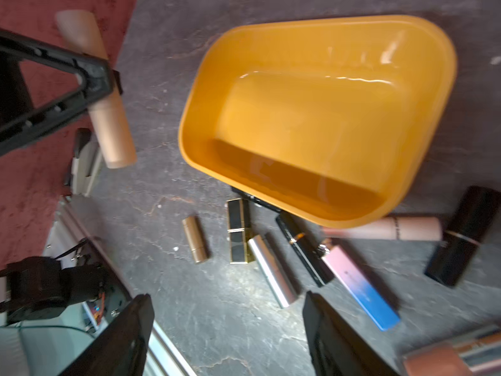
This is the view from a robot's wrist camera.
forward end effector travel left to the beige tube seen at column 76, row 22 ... 0.08 meters
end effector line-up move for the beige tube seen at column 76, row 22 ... left 0.08 meters and up 0.11 meters
